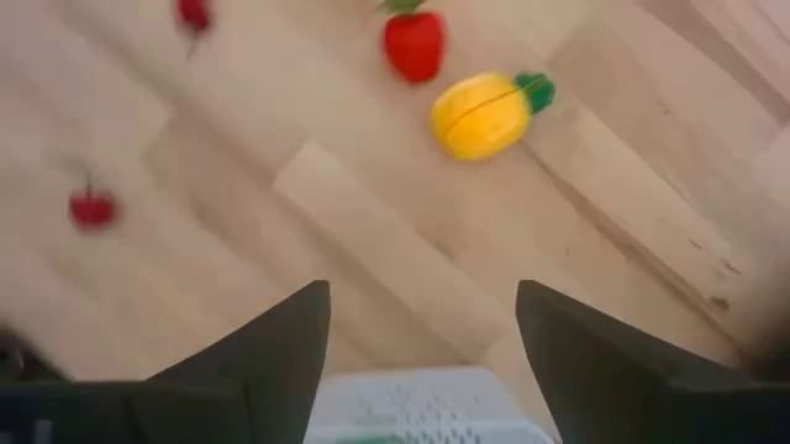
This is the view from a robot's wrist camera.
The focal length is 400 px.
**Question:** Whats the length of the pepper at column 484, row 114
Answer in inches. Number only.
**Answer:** 3.2

